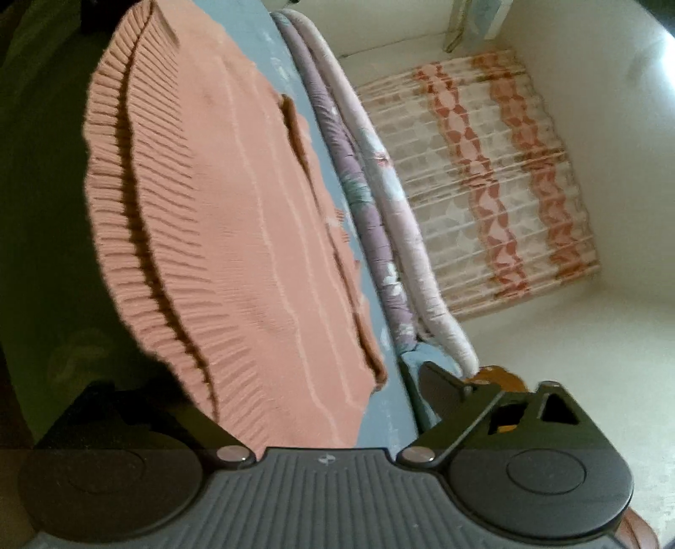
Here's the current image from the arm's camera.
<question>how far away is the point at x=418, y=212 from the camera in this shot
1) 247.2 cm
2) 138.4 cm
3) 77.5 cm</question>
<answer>1</answer>
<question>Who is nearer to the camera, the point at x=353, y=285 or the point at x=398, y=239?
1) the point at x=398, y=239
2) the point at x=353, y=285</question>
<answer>2</answer>
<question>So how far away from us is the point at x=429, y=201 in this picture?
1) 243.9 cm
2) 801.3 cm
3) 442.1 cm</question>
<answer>1</answer>
